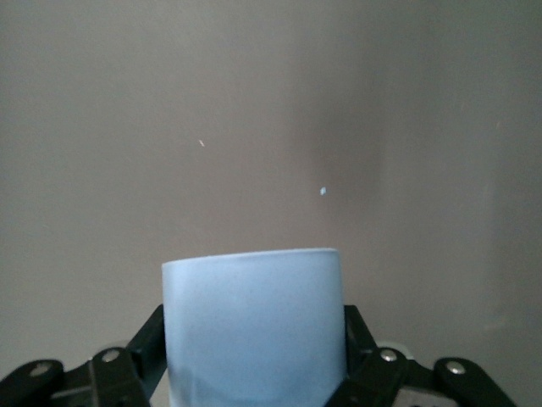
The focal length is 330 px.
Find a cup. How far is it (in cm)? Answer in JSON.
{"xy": [255, 320], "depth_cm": 10.8}
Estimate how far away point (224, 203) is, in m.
0.380
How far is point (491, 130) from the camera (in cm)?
38.2
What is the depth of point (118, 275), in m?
0.382
